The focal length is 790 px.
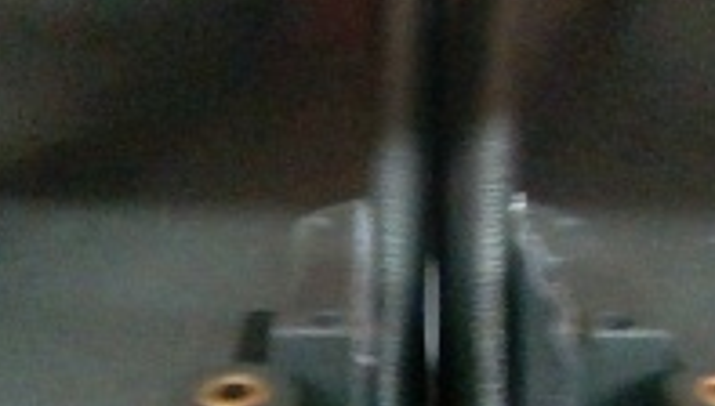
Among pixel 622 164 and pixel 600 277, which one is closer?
pixel 600 277

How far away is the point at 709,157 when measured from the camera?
17.7 cm

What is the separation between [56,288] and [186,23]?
0.08 metres

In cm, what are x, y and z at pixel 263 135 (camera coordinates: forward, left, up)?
(18.0, 2.1, 1.5)

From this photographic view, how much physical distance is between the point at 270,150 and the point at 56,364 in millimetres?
67

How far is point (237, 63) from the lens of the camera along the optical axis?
0.635 feet

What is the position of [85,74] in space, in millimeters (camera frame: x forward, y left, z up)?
(189, 65, 31)

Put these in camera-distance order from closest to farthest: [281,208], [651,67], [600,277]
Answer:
[600,277], [281,208], [651,67]

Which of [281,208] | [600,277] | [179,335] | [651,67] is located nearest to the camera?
[600,277]

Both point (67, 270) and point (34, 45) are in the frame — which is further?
point (34, 45)

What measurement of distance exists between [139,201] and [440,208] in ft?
0.28

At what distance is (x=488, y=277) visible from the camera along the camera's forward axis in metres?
0.10

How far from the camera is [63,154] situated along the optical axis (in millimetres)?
176

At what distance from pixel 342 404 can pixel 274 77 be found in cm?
12.5

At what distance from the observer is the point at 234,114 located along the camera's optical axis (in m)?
0.18

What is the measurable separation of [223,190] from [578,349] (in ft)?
0.36

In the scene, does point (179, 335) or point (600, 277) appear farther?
point (179, 335)

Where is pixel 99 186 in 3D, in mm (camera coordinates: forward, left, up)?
(172, 56, 3)

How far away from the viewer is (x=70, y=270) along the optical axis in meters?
0.16

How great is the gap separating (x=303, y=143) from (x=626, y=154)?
0.07 m

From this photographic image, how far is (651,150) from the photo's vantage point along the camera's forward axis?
17.7 cm

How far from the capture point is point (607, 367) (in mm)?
76

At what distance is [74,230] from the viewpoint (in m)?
0.16
